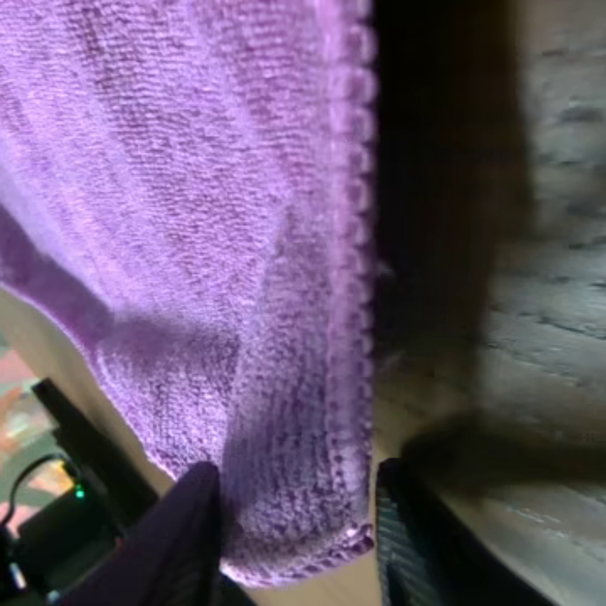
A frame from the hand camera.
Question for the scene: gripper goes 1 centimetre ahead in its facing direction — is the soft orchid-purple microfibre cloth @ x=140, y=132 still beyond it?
yes
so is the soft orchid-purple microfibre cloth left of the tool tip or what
yes
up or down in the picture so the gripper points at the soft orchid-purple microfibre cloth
Up.
